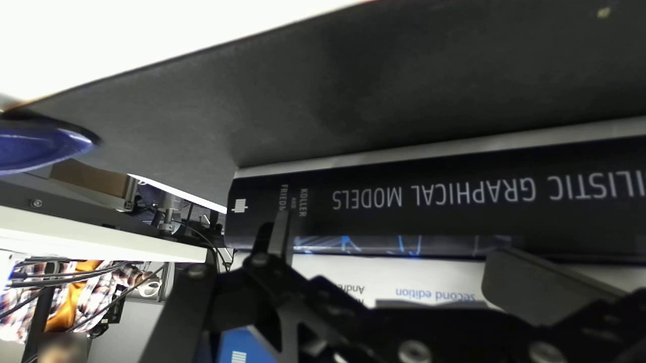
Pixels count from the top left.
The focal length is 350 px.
Would you say point (420, 199) or point (250, 49) is farther from the camera? Tell me briefly.
=> Point (420, 199).
Would you say the clamp near (41, 143) or point (294, 305) is farther from the camera? Tell me briefly.
=> The clamp near (41, 143).
Would you say point (297, 127) or point (586, 19) is farther from the camera? Tell me briefly.
=> Point (297, 127).
the depth at point (438, 294) in inches? Round it. Tell me briefly.
=> Around 6 in.
